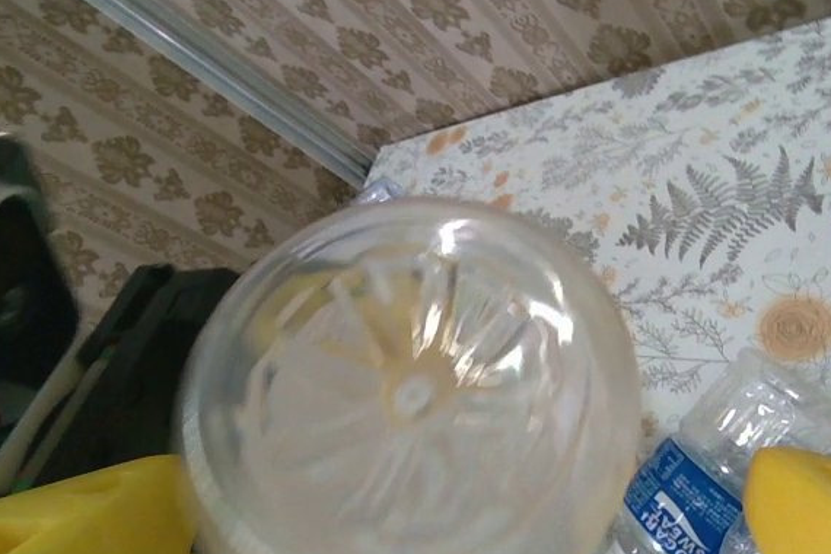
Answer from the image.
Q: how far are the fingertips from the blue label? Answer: Something like 25.6 centimetres.
